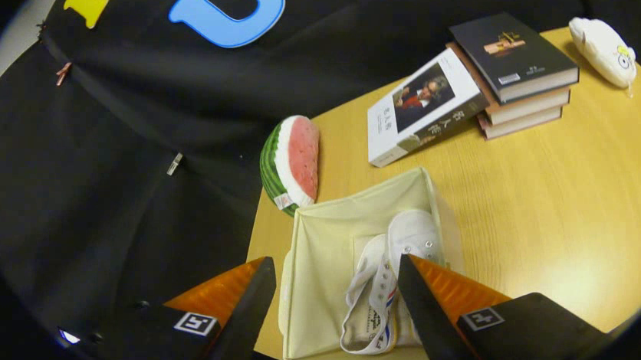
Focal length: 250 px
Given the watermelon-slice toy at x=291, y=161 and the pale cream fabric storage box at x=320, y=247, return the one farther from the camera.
watermelon-slice toy
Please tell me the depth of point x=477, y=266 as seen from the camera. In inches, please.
12.0
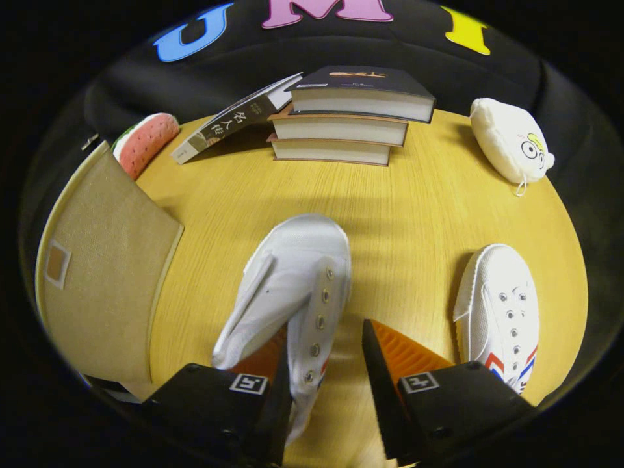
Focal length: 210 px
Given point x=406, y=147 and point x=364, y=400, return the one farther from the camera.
point x=406, y=147
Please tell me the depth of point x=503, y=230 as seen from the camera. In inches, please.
7.0
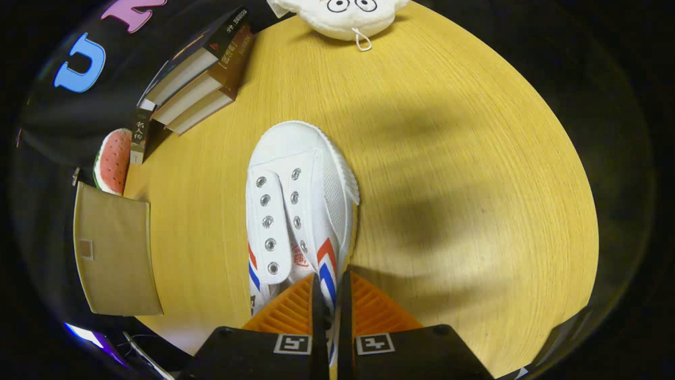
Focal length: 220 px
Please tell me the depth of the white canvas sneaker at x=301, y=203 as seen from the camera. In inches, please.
5.8
